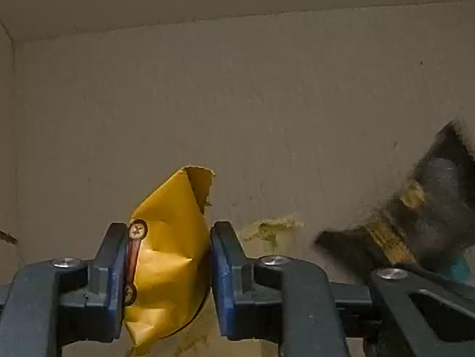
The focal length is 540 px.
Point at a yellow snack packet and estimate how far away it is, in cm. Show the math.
Location: (168, 270)
Edge pixels: (165, 336), (172, 175)
Size in the image = √((172 - 165)² + (336 - 175)²) = 161 px
Actual size ≈ 3.9 cm
Distance = focal length × actual size / size in the image = 540 × 3.9 / 161 = 13.1 cm
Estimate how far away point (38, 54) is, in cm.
25.6
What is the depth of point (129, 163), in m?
0.237
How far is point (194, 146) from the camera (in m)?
0.239
